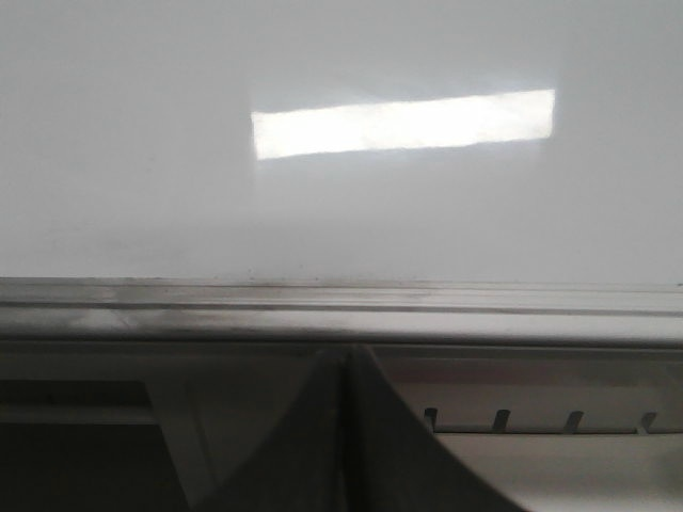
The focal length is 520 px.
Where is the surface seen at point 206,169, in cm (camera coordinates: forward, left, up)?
(20.2, 5.4, 2.9)

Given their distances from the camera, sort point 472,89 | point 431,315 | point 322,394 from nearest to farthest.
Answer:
point 322,394
point 431,315
point 472,89

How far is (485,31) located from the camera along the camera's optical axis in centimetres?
20.7

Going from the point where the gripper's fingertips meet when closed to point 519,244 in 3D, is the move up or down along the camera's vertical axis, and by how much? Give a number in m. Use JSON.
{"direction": "up", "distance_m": 0.032}

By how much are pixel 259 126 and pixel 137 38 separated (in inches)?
2.50

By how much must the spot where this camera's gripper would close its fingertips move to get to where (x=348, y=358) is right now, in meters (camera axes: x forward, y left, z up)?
(-0.011, 0.000, 0.009)

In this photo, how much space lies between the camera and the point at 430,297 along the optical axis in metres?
0.187

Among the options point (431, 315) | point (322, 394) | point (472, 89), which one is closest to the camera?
point (322, 394)

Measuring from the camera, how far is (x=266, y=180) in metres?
0.200

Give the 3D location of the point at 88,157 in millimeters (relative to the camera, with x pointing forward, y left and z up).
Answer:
(204, 100, 34)

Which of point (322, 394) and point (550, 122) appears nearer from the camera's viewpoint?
point (322, 394)

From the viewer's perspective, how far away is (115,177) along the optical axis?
0.202 m

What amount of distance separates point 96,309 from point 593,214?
185mm

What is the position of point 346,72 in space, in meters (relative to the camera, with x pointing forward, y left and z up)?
(0.206, 0.000, 0.068)

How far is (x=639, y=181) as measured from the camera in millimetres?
197

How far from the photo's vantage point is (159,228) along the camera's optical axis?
19.8cm

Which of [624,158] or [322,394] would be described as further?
[624,158]

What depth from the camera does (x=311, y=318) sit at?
0.606ft

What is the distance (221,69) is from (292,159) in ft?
0.156

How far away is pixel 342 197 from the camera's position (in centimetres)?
19.8

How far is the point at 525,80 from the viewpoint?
0.204 m

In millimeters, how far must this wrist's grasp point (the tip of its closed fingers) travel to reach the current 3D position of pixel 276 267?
85

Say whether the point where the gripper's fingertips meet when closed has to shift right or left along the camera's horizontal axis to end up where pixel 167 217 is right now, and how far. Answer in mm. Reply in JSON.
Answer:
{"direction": "left", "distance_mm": 68}

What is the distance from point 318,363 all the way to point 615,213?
0.144m

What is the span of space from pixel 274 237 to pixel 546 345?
10.5 centimetres

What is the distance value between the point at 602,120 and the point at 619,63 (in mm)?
24
